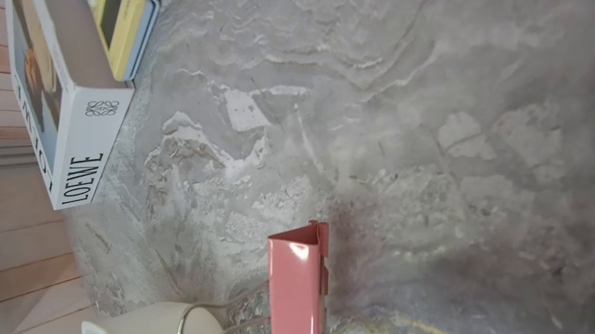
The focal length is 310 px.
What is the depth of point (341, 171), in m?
0.126
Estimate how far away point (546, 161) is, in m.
0.081
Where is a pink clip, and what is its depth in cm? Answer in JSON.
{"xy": [296, 298], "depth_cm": 11.2}
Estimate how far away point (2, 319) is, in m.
0.588
